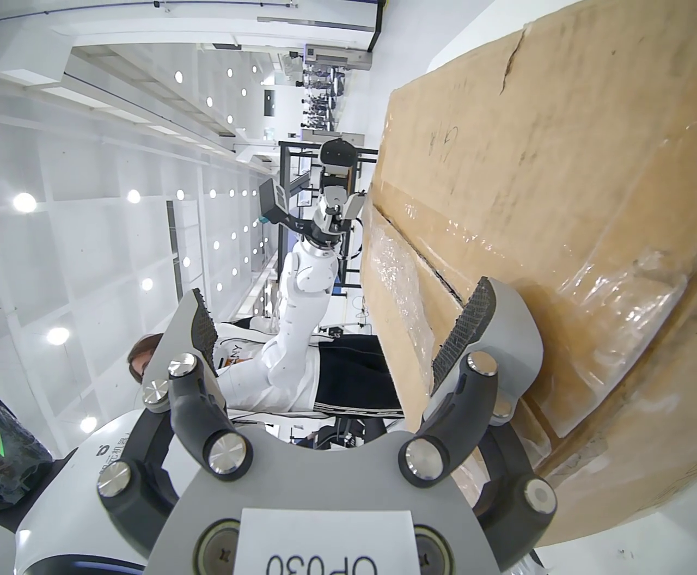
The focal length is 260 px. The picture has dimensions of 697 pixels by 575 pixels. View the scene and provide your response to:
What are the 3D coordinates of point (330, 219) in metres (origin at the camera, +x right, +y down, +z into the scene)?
(-0.004, -0.096, 0.415)

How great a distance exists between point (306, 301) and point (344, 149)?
1.006 feet

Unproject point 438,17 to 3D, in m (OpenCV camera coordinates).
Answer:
(0.803, -1.954, 1.771)

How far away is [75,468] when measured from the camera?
1.216ft

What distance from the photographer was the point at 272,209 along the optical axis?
39.2cm

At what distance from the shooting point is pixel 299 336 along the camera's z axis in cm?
64.1

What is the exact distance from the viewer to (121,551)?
0.941 feet

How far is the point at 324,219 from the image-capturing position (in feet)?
1.38

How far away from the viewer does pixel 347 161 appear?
412mm

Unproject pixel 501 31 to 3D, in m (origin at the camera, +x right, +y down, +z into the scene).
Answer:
(0.225, -0.327, 0.306)

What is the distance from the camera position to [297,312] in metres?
0.58

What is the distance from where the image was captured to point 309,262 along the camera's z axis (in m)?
0.50

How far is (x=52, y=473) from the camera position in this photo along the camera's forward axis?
15.24 inches
